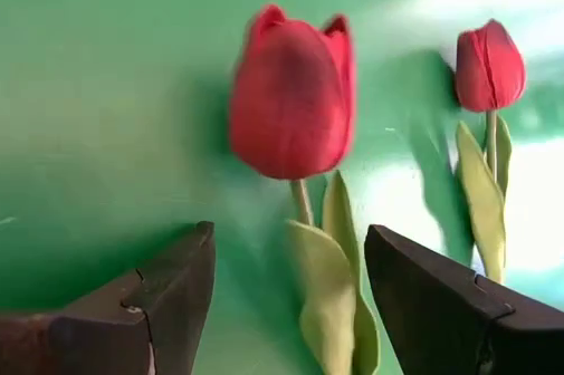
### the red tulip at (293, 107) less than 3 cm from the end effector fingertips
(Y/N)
N

